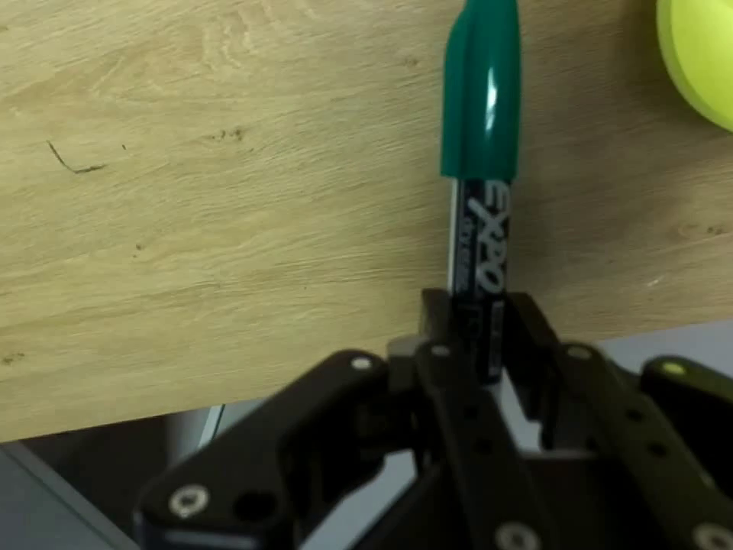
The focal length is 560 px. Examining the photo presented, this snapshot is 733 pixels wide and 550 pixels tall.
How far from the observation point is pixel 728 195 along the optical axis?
386 millimetres

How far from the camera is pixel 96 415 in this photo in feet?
1.886

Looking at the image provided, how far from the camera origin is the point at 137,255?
44.7 centimetres

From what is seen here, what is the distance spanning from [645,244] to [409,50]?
0.733ft

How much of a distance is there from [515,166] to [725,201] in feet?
1.031

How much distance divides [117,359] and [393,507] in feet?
1.634

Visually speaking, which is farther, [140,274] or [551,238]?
[140,274]

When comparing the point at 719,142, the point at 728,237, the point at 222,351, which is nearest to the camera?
the point at 719,142

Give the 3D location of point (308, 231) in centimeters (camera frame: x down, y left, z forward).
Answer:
(-3.3, 4.4, 42.3)

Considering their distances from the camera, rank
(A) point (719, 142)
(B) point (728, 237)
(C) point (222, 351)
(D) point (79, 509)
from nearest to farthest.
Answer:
(A) point (719, 142) < (B) point (728, 237) < (C) point (222, 351) < (D) point (79, 509)

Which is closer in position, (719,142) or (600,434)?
(600,434)

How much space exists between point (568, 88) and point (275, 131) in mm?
190

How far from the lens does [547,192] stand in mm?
393

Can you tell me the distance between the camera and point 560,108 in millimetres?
357

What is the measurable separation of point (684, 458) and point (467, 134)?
9.4cm

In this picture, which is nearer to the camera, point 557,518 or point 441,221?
point 557,518

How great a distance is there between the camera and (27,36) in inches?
13.61

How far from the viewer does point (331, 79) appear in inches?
13.87

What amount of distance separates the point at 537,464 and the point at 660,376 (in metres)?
0.041

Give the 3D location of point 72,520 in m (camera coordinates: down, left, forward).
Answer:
(0.323, 0.386, 0.735)

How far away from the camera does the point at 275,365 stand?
51.5cm

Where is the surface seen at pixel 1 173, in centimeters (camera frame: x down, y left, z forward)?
(-7.4, 26.6, 40.7)

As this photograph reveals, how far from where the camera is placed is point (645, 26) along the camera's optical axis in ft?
1.069
